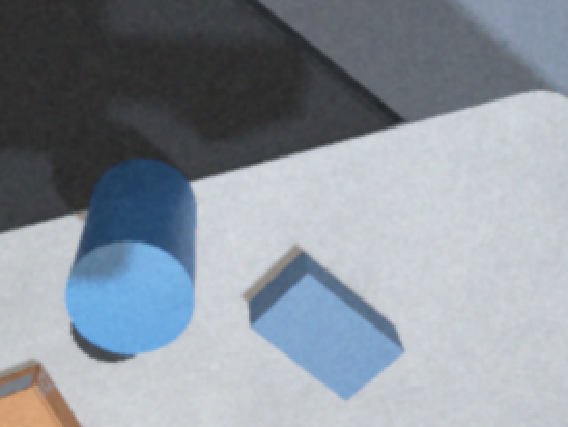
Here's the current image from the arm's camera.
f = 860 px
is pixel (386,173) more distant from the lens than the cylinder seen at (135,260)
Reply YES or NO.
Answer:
YES
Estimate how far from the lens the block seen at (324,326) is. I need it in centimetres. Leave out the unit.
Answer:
27.7
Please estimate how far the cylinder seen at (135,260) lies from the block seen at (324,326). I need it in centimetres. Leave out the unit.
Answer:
8.4
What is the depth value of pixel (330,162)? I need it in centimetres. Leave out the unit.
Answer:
27.0
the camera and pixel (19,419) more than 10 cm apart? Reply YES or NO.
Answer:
YES
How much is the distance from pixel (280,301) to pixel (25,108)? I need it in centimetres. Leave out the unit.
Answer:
10.0
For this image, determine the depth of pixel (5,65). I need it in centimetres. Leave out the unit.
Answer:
25.0
